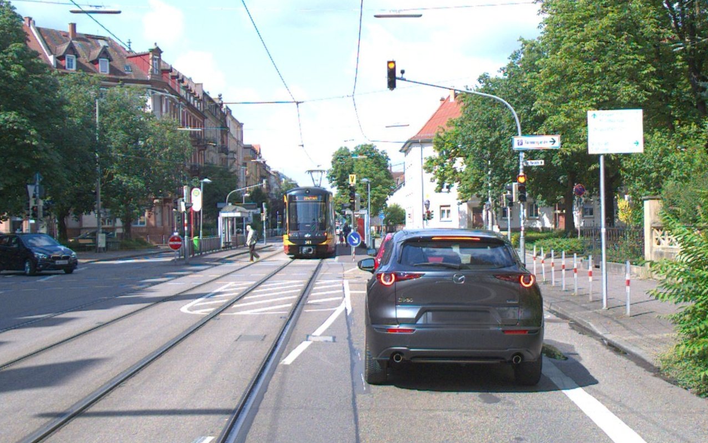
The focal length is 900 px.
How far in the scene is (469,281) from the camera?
330 inches

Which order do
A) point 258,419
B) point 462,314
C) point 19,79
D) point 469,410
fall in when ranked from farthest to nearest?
point 19,79, point 462,314, point 469,410, point 258,419

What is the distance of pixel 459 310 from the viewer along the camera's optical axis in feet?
27.9

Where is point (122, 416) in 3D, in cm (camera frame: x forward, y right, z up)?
(748, -188, -152)

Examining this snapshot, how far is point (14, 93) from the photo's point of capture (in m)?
50.4

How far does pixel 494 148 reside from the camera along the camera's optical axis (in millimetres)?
48720

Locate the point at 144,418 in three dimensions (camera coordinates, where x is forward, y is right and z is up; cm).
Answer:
(745, -170, -153)

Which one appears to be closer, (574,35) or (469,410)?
(469,410)

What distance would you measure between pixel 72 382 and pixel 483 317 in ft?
14.0

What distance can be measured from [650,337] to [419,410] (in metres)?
6.29

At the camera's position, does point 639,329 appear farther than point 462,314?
Yes

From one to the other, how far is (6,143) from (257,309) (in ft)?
118

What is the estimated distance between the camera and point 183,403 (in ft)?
26.4

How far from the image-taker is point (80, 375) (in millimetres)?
9810

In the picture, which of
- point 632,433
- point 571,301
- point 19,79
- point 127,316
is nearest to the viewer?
point 632,433

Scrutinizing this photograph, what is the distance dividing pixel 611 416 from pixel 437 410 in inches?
58.2

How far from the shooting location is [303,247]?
44.3m

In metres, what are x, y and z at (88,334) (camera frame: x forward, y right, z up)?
(13.79, -3.98, -1.62)

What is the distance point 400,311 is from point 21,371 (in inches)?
180

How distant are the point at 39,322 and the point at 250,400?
359 inches

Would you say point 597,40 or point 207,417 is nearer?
point 207,417

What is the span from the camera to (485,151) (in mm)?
47679

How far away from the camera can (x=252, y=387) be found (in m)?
8.79
